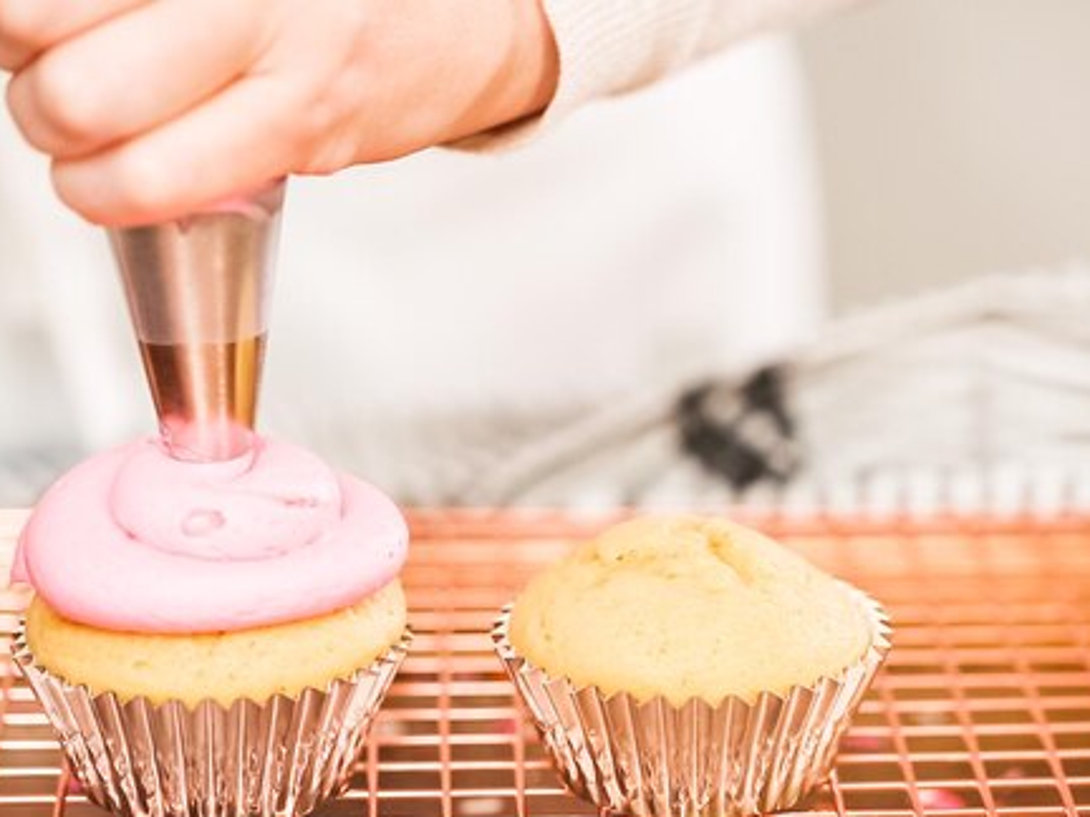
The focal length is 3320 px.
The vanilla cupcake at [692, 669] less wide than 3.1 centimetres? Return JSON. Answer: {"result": false}
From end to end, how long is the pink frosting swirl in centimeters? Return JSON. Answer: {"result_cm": 6.8}
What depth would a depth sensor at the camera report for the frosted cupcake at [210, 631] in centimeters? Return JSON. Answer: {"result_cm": 59.1}
